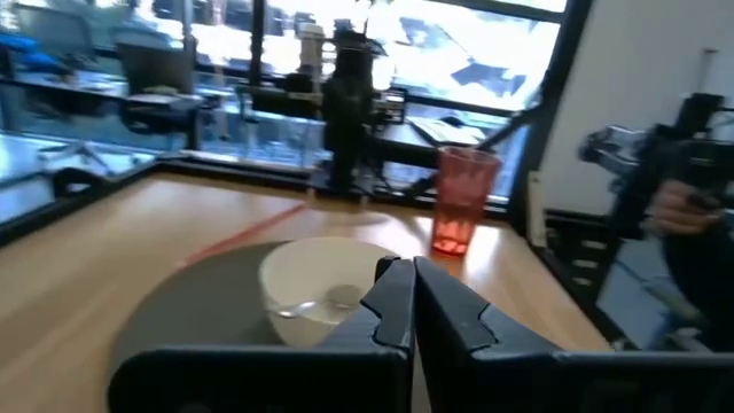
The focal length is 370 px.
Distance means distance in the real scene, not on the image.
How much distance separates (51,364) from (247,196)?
43.6 cm

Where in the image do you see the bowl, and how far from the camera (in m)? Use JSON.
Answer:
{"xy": [321, 301], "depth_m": 0.416}

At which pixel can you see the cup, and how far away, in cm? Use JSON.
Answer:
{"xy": [466, 212], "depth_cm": 55.4}

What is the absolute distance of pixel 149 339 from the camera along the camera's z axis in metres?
0.336

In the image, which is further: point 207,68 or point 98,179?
point 207,68

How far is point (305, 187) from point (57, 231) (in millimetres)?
404

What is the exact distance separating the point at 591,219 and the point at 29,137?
13.848 feet

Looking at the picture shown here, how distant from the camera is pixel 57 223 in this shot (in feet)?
1.683

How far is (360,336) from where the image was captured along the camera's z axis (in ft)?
0.201

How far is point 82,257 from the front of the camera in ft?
1.461

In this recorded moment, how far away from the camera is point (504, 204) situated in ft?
2.611

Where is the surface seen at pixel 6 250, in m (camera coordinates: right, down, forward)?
(-0.433, 0.048, 0.437)

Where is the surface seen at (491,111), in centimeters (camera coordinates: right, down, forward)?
(103.8, -84.4, 317.4)

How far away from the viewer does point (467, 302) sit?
75 mm

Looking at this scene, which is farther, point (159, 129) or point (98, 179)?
point (159, 129)

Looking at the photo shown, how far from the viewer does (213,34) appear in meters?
2.965

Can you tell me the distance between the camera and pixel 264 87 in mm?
1122

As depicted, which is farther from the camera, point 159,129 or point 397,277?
point 159,129

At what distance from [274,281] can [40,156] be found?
3.768 metres
